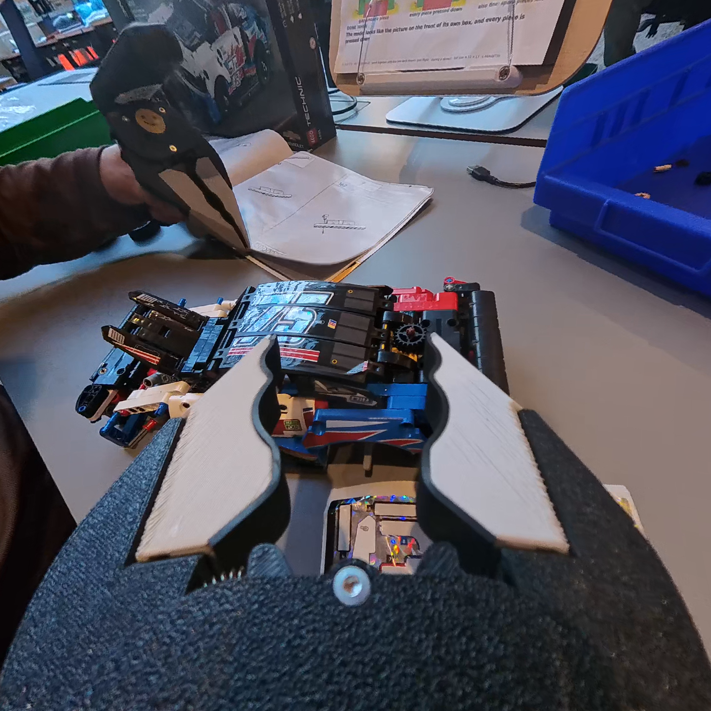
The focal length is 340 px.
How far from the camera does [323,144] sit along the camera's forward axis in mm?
562

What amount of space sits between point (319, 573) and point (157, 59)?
15.54 inches

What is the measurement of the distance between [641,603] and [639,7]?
217.7 centimetres

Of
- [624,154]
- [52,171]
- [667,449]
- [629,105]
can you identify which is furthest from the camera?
[52,171]

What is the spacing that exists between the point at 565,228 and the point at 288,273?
0.263 metres

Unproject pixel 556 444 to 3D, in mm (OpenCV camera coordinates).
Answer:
(50, 22, 82)

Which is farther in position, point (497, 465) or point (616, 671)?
point (497, 465)

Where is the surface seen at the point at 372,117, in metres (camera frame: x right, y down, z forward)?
(0.029, -0.401, 0.593)

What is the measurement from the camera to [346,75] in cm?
49.9

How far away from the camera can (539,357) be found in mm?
234

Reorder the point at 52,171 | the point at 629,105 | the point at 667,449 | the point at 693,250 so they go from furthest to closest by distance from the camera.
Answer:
the point at 52,171 → the point at 629,105 → the point at 693,250 → the point at 667,449

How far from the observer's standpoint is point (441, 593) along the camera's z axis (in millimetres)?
49

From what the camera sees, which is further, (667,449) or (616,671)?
(667,449)

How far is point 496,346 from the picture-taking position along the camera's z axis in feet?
0.618

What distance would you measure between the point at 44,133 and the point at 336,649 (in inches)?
38.22

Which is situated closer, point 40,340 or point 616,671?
point 616,671

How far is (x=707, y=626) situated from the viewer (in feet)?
0.444

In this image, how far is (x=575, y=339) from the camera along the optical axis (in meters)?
0.238

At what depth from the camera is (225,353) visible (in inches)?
7.96

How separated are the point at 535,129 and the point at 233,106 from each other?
48.4cm

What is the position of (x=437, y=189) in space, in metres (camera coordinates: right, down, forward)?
(0.096, -0.193, 0.405)

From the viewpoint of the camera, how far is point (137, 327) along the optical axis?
8.87 inches

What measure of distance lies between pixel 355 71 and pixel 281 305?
449mm
